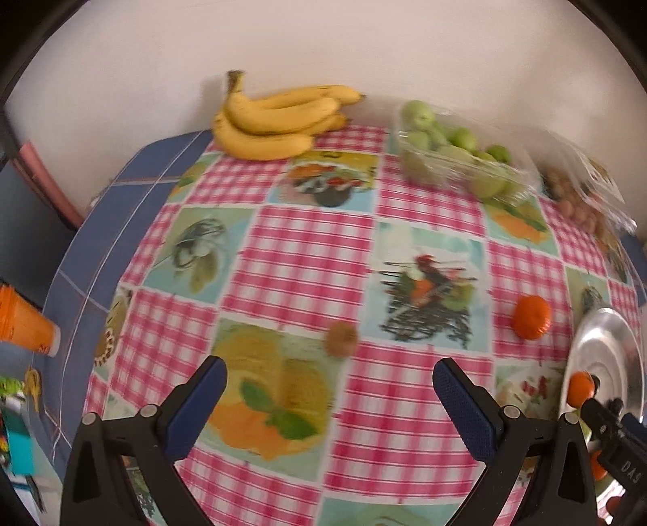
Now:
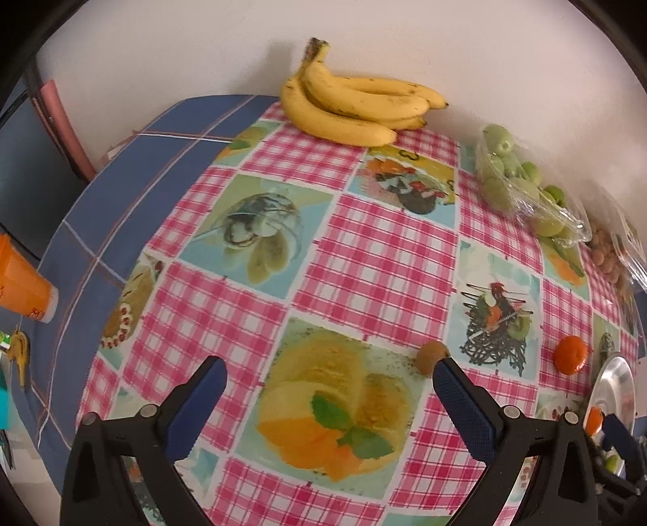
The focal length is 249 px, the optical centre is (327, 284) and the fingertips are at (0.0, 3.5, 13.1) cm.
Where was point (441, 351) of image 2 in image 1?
[357, 331]
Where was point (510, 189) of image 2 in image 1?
[427, 159]
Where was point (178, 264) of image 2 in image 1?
[142, 289]
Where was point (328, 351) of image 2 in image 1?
[250, 342]
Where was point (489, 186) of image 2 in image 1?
[408, 162]
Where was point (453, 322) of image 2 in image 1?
[371, 302]
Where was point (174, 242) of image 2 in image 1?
[140, 273]
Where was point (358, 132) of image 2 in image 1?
[278, 147]
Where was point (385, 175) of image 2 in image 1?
[304, 179]
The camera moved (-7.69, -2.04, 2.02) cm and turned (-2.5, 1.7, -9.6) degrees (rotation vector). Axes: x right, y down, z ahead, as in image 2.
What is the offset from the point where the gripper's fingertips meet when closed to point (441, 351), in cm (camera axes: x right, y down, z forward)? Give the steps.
Same point in image 1: (357, 331)
Lens distortion: too large to triangulate
Depth by eye ≈ 15.5 cm
Right of the camera ≈ 7.8 cm
Down from the camera ≈ 4.6 cm
From the fingertips = (right, down, depth) - fingertips = (7.8, 4.6, 15.5) - (0.0, 3.5, 13.1) = (7.8, 1.1, 2.4) cm
Between the fingers? no
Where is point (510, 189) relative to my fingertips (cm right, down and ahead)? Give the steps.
Same point in image 1: (427, 159)
Lens distortion: too large to triangulate
Depth by eye ≈ 19.2 cm
Right of the camera ≈ 18.9 cm
Down from the camera ≈ -9.8 cm
From the fingertips = (right, down, depth) - fingertips = (18.9, -9.8, 19.2) - (0.0, 3.5, 13.1) = (18.9, -13.3, 6.1) cm
Between the fingers? no
